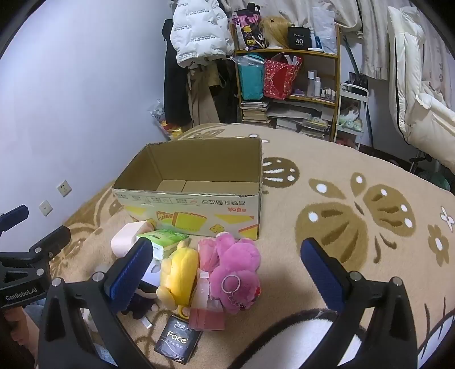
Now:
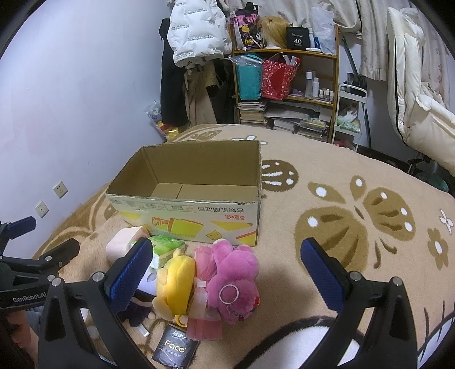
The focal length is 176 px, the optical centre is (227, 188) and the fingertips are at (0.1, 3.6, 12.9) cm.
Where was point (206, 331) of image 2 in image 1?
[208, 321]
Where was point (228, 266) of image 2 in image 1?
[231, 258]
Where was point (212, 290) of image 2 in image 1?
[215, 280]
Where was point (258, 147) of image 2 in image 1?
[260, 144]
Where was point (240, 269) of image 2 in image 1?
[242, 260]
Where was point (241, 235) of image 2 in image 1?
[243, 228]
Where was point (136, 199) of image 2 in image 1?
[142, 193]
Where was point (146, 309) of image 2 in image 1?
[150, 300]
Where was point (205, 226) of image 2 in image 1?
[208, 219]
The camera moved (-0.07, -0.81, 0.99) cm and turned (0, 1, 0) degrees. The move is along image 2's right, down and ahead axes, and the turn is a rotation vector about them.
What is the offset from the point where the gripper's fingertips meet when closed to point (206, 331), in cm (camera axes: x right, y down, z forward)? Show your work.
Same point in image 1: (208, 321)
Lens distortion: too large to triangulate
Depth ≈ 14.8 cm
Right of the camera ≈ -2.3 cm
Down from the camera ≈ 16.0 cm
Offset = (right, down, depth) - fingertips = (-2.3, 16.0, 14.8) - (0.1, 3.6, 12.9) = (-2.4, 12.4, 1.9) cm
Between the fingers? no
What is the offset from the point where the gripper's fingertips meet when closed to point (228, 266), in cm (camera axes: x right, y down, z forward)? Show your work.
Same point in image 1: (231, 258)
Lens distortion: small
Corrected for the turn = (231, 258) rotated by (0, -1, 0) degrees = (228, 258)
Parallax in y = 258 - 266 = -8 px, too small to triangulate
Depth ≈ 20.2 cm
Right of the camera ≈ 0.2 cm
Down from the camera ≈ 9.7 cm
Offset = (right, down, depth) - fingertips = (0.2, 9.7, 20.2) - (0.1, 3.6, 12.9) = (0.1, 6.1, 7.3) cm
Between the fingers? no
